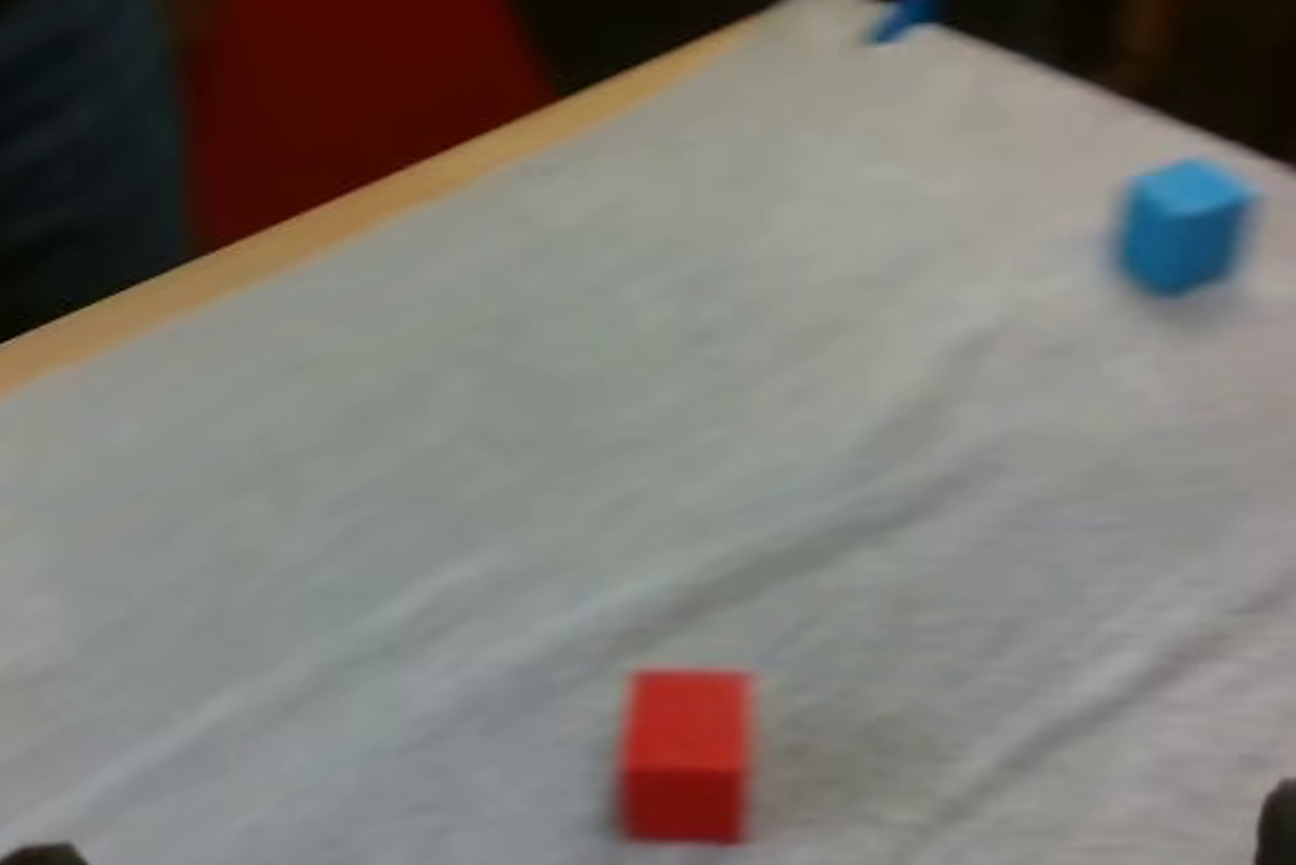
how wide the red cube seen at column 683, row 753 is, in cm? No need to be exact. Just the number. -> 4
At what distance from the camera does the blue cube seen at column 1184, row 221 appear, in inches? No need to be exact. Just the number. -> 26
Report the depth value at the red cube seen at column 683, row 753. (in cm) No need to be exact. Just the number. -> 47
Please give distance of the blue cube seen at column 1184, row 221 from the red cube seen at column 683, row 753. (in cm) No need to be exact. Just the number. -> 35
